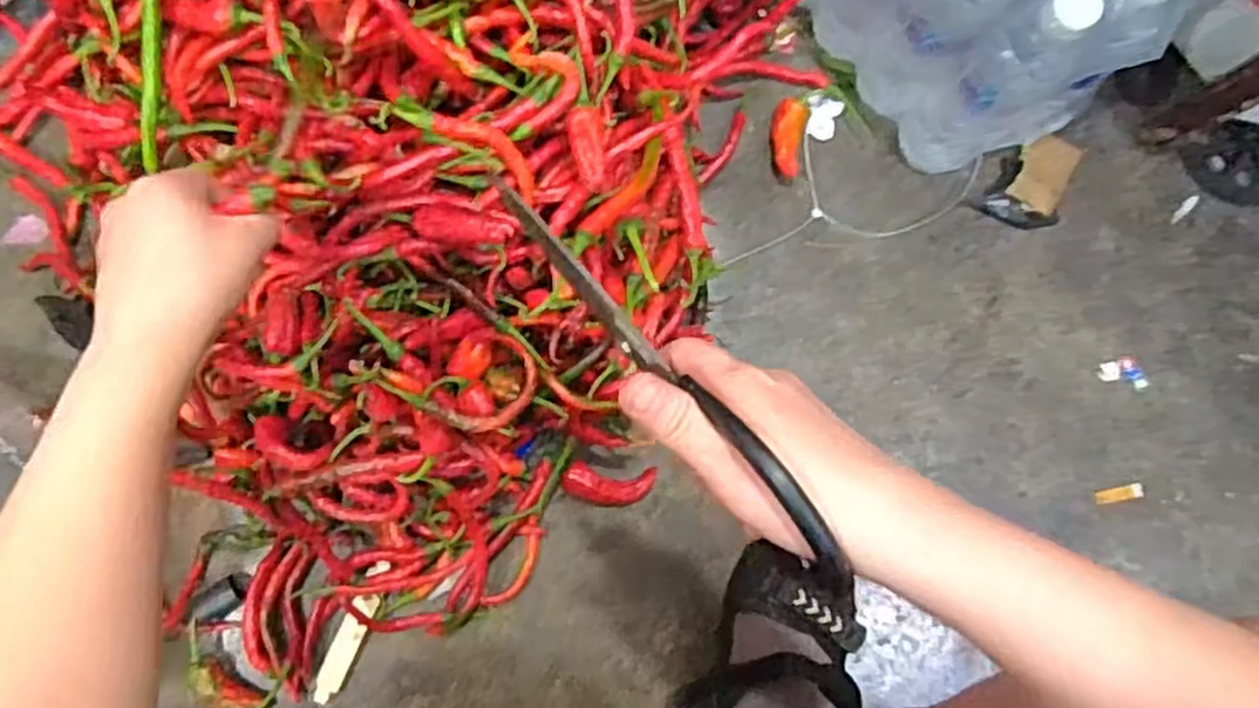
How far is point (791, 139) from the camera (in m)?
0.726
